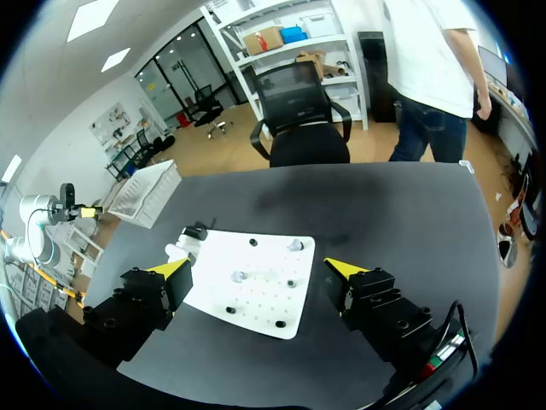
- Which sits in front relative to the camera, the spot at pixel (325, 233) or the spot at pixel (171, 71)? Answer in a sentence.
- The nearer one is the spot at pixel (325, 233).
- Which sits in front relative to the camera, the spot at pixel (210, 117) or the spot at pixel (350, 189)? Answer in a sentence.
- The nearer one is the spot at pixel (350, 189).
- Which sits in front relative to the camera, the spot at pixel (294, 86) or the spot at pixel (374, 72)? Answer in a sentence.
- The nearer one is the spot at pixel (294, 86).
- How far away from the viewer does the spot at pixel (366, 84) sit? Measure in cm. Tell me briefly.
- 152.7 cm, roughly.
- Taking depth into account, what's the distance between the spot at pixel (366, 84) and the spot at pixel (171, 71)? Measure in cm. Tell me briefly.
- ~399.3 cm
- how far between the spot at pixel (350, 189) and the spot at pixel (210, 117)
Measure in cm. Tell me briefly.
- Around 277.2 cm.
